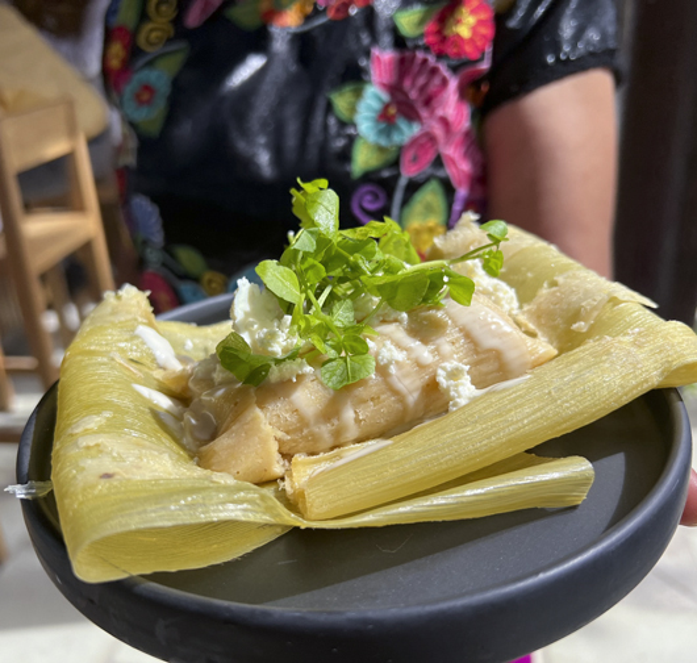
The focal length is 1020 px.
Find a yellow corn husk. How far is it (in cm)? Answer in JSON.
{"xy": [193, 503], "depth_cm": 29.9}
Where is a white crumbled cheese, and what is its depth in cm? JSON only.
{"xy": [261, 320], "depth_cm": 34.3}
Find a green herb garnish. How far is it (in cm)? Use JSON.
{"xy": [346, 280], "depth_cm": 35.0}
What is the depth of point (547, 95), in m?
0.512
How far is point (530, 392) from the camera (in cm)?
33.2
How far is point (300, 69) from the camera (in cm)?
51.7
